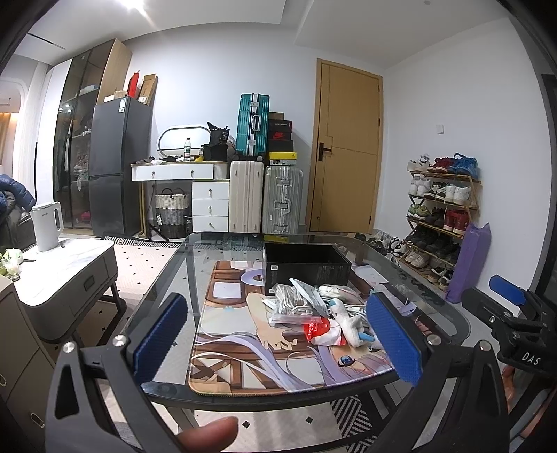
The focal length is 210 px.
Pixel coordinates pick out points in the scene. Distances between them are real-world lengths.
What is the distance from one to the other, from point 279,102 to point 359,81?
112.1 cm

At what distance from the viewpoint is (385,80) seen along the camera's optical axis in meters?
2.039

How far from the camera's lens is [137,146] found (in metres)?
1.753

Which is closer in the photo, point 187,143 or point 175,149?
point 187,143

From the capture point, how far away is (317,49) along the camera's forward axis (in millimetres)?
1896

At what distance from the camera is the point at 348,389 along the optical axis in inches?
8.04

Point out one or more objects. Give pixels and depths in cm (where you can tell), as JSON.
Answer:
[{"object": "shoe rack", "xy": [438, 212], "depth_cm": 138.6}, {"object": "low white side table", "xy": [52, 271]}, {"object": "kettle", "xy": [47, 224]}, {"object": "empty black box", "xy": [306, 266], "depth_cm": 40.0}]

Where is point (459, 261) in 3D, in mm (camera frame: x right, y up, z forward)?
(1227, -203, 1042)

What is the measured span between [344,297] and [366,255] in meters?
0.390

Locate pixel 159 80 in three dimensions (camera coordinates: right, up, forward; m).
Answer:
(-1.386, 1.786, 1.778)

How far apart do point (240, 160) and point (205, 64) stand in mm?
1404

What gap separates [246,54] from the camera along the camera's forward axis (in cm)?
183.9

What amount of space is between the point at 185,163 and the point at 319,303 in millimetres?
1779

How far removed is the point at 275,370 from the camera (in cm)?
23.4

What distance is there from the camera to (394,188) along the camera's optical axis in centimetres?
220.1

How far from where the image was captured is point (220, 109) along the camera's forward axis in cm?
201.3

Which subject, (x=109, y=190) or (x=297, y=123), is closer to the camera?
(x=109, y=190)

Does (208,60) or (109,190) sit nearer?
(109,190)
